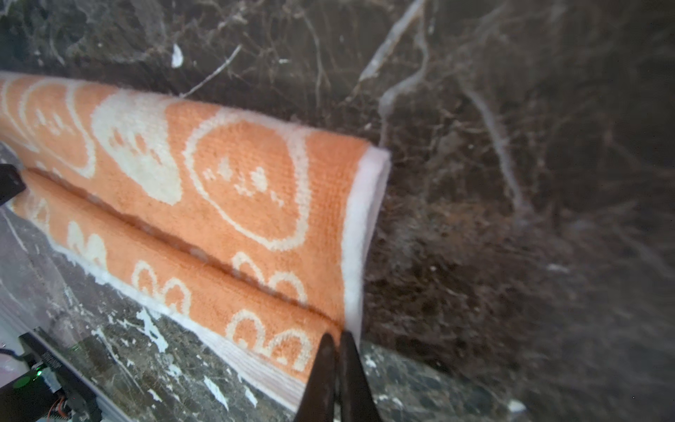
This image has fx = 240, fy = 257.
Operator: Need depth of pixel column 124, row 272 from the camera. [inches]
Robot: approximately 5.1 in
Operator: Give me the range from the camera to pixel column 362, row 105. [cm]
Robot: approximately 7.5 cm
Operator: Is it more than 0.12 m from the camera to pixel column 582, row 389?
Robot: nope
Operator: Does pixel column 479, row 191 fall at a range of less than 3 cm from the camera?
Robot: nope
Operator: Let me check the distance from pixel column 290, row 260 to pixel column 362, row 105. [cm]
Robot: approximately 5.6 cm
